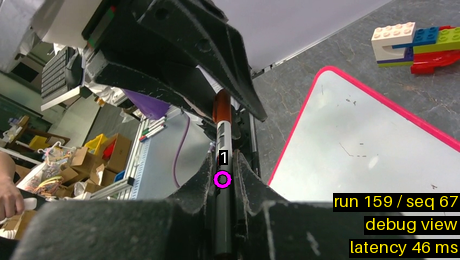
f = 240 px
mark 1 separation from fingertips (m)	0.05
